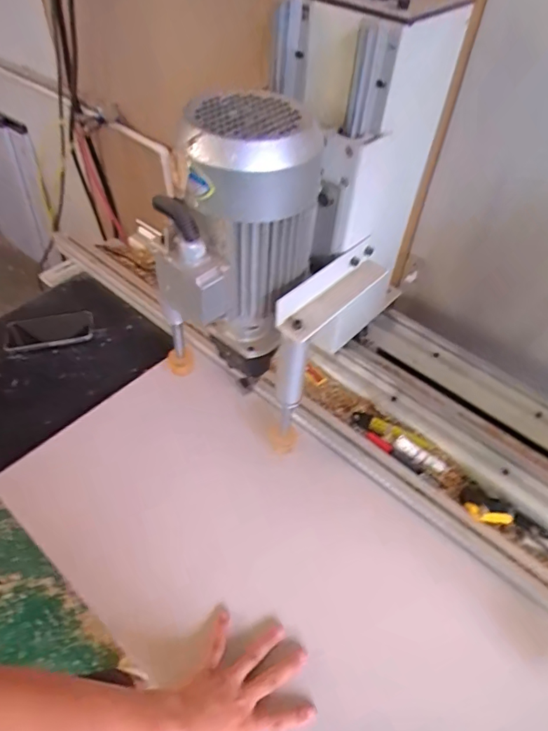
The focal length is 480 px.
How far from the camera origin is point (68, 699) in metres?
0.404

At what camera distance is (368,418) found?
78.5 cm

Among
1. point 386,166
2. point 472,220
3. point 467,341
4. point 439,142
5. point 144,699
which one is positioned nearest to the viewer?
point 144,699

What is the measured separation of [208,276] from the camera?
521 mm

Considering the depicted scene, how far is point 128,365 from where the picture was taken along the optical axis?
875mm

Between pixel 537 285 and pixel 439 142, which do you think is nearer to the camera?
pixel 439 142

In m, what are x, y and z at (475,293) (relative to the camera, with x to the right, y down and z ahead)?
(0.417, -0.149, 0.992)

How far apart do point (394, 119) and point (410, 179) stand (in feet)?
0.367

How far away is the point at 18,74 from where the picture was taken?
49.20 inches

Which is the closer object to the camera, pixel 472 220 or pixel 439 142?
pixel 439 142

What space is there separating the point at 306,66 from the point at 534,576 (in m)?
0.705

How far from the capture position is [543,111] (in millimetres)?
784

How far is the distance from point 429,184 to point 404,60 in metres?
0.413

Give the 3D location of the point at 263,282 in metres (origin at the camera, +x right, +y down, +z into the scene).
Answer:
(-0.012, -0.097, 0.557)

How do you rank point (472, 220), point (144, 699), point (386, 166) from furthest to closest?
point (472, 220) → point (386, 166) → point (144, 699)

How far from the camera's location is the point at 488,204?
35.19 inches

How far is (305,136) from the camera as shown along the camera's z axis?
456 mm

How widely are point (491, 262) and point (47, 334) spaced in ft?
2.898

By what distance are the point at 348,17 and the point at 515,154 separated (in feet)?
1.566

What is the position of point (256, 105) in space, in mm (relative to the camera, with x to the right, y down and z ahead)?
(-18, -263, 486)

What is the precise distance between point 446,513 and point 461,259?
1.721ft

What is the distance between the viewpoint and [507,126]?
2.644 ft

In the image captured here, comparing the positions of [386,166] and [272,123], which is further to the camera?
[386,166]
